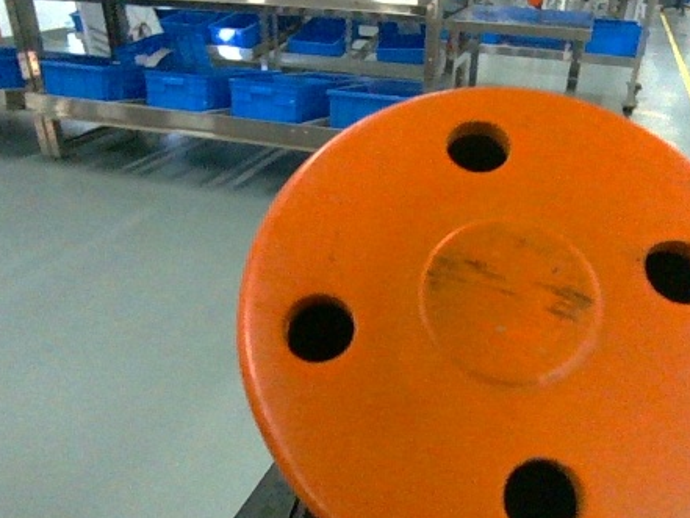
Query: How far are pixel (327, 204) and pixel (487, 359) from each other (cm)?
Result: 2.9 cm
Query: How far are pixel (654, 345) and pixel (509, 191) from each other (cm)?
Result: 2.7 cm
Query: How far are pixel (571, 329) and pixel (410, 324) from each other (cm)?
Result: 2.0 cm
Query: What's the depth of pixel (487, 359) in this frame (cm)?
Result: 7.6 cm
